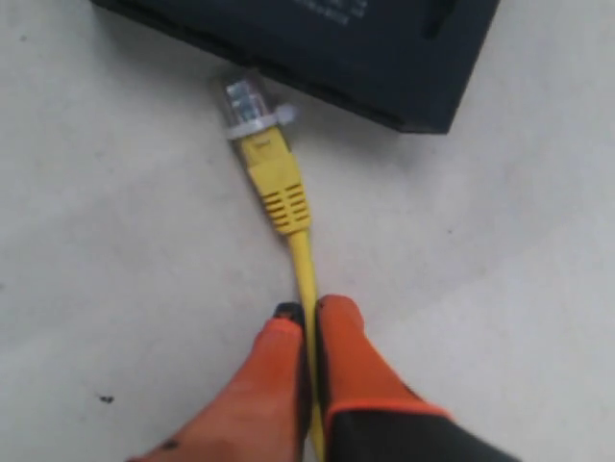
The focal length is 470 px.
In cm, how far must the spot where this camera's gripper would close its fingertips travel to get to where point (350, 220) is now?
3.4

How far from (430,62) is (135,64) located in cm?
6.5

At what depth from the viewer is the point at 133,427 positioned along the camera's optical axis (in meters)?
0.120

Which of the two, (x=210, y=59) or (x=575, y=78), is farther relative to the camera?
(x=575, y=78)

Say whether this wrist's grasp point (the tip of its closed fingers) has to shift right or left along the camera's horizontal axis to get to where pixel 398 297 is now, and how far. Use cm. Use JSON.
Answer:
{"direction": "right", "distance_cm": 2.5}

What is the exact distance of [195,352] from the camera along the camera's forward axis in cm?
12.2

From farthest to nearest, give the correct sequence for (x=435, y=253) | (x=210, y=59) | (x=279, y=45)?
(x=435, y=253) > (x=210, y=59) > (x=279, y=45)

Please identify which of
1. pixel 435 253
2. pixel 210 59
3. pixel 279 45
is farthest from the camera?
pixel 435 253

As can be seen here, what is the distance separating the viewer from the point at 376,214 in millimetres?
129

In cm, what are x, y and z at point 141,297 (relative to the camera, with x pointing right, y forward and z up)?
(-4.0, 11.6, -2.1)

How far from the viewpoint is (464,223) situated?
0.450ft

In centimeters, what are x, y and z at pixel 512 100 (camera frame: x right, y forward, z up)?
(5.8, 13.5, 3.2)

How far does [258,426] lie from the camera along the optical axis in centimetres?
6.7

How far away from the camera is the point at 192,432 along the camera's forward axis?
2.62 inches

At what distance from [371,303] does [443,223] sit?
0.101 ft

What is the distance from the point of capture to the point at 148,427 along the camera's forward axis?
122 mm

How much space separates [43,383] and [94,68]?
2.92 inches

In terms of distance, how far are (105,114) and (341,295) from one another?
7.4cm

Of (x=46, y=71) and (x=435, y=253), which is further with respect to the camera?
(x=435, y=253)

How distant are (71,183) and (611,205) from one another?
155 mm

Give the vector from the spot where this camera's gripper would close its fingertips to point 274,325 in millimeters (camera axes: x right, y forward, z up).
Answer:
(-8, -18, 9)

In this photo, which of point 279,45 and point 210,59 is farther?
point 210,59

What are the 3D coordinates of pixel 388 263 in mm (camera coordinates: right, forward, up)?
(23, 133, -14)

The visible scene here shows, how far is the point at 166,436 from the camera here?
123mm

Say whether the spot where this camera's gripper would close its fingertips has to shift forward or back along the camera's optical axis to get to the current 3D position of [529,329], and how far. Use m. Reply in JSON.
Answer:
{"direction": "forward", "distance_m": 0.029}

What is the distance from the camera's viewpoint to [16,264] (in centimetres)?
10.8

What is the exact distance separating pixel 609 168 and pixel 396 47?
0.307 ft
